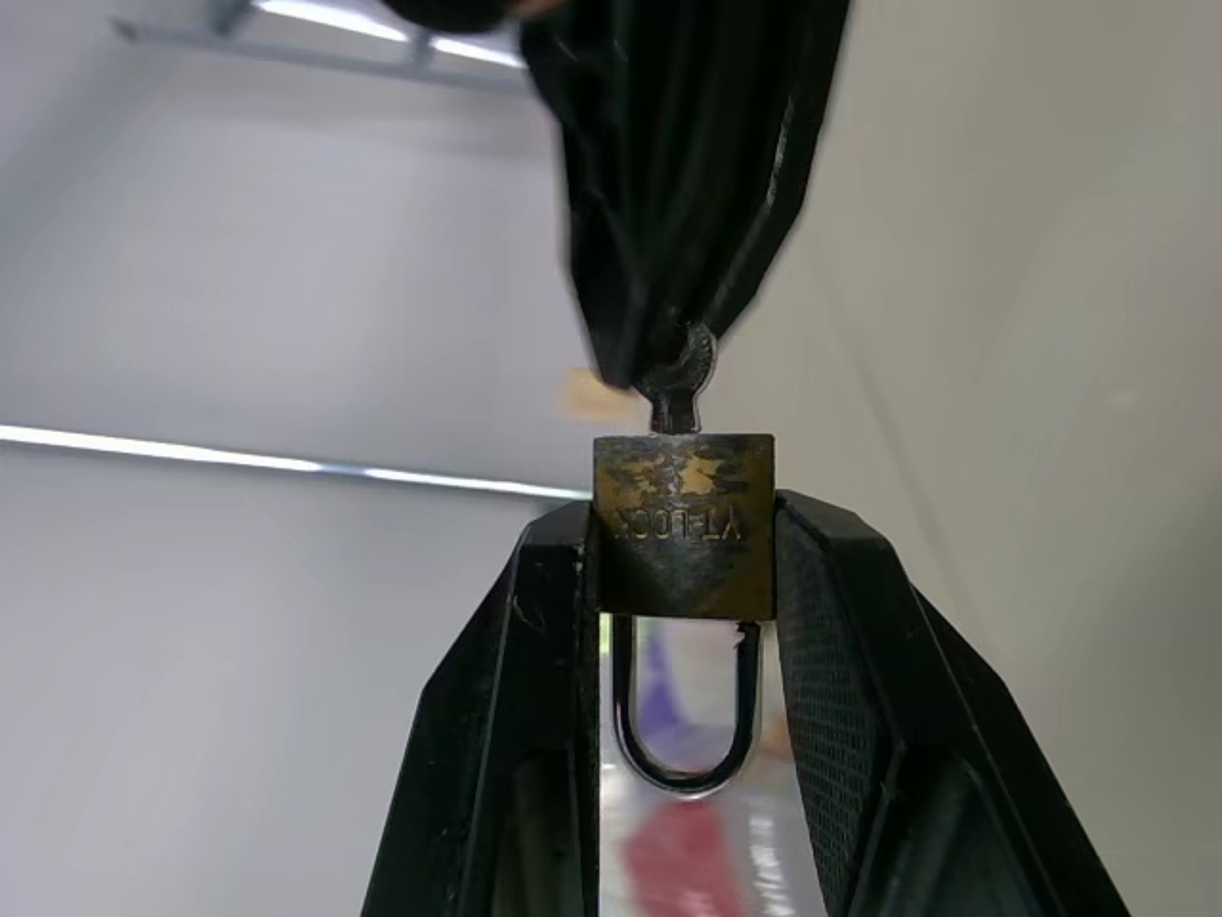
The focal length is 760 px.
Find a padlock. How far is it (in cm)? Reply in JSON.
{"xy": [680, 501], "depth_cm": 9.5}
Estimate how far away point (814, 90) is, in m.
0.084
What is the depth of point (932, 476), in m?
0.307
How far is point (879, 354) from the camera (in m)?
0.363
